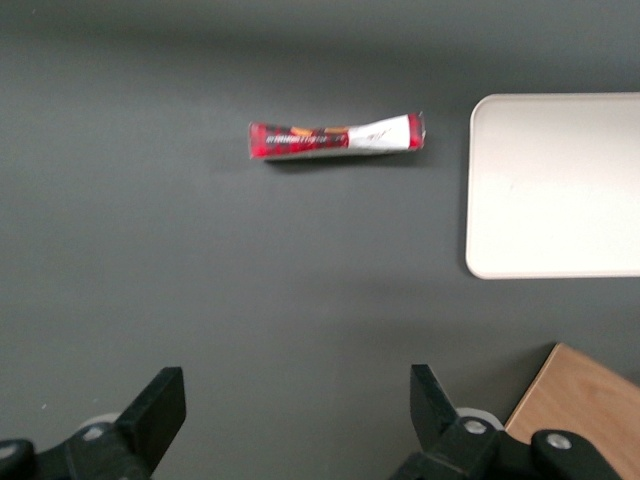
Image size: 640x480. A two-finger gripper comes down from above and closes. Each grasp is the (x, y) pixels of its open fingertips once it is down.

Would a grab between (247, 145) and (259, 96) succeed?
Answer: No

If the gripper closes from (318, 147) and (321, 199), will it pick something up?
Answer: No

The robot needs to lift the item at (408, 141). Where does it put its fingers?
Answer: [[335, 123], [337, 158]]

